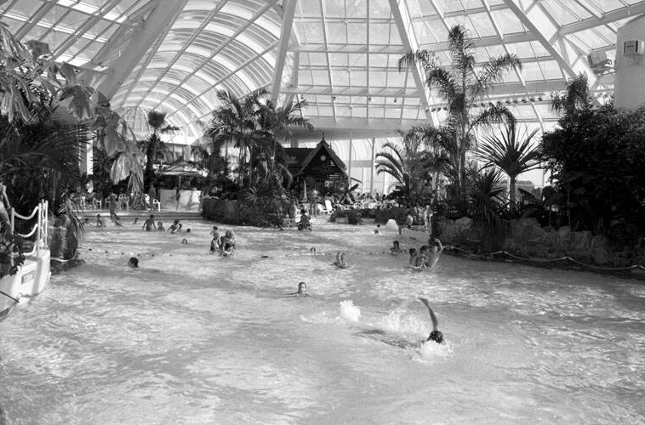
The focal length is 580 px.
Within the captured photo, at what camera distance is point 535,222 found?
12864 mm

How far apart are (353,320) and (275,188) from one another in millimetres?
14795

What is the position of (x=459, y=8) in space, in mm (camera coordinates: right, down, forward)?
(5621, -8424, 23990)

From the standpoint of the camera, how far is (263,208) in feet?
69.9

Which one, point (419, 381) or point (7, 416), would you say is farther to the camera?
point (419, 381)

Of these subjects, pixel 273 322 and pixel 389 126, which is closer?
pixel 273 322

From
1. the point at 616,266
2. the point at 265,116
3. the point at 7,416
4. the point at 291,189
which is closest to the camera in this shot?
the point at 7,416

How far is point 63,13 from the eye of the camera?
62.6 feet

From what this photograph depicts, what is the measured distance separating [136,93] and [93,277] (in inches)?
1351

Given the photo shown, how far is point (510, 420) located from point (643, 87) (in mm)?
10699

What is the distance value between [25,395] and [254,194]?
17.1m

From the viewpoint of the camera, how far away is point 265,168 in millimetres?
21806

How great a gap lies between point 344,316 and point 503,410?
10.2ft

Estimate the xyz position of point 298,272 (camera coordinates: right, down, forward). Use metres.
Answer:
(-0.46, 1.15, 11.13)

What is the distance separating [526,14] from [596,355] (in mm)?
17373

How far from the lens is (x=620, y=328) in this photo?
701 cm

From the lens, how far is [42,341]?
5.89 meters

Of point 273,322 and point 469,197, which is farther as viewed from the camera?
point 469,197

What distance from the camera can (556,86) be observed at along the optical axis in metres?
25.9

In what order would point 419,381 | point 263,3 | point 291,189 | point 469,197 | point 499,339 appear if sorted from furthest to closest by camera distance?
point 291,189
point 263,3
point 469,197
point 499,339
point 419,381

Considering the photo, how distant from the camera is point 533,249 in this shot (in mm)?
12796

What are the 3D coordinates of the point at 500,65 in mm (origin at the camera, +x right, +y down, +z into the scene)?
(4641, -3844, 15190)

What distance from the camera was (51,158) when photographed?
6.04 m
